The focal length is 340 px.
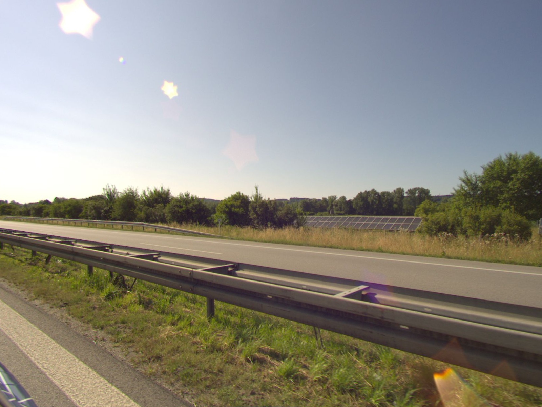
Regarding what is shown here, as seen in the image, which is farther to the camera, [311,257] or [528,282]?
[311,257]

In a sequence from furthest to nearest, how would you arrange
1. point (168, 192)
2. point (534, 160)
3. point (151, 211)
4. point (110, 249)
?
point (534, 160), point (168, 192), point (151, 211), point (110, 249)

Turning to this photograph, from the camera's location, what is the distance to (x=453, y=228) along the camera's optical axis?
2303 centimetres

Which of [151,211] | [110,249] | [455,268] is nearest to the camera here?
[455,268]

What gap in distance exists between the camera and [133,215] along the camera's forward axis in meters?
47.8

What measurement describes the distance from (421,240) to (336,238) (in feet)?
18.5

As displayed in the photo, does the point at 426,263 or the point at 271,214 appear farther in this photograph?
the point at 271,214

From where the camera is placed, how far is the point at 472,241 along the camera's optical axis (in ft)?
63.8

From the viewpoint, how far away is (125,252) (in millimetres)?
12916

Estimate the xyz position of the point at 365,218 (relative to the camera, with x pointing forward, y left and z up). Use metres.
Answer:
(46.76, -12.86, -2.07)

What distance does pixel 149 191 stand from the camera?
5014 cm

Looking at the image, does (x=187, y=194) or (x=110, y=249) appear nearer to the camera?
(x=110, y=249)

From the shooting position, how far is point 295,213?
105 feet

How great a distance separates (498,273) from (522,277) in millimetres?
742

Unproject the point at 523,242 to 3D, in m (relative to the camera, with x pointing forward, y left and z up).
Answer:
(18.41, -13.54, -2.05)

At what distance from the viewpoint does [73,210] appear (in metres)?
63.3

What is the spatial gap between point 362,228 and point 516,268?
26.9 meters

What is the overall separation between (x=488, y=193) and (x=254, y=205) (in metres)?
57.5

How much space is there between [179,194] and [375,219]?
1024 inches

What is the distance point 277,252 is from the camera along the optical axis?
557 inches

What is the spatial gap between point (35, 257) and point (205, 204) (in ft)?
100

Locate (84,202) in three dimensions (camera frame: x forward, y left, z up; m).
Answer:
(66.34, 37.12, 0.21)

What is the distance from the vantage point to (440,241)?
822 inches
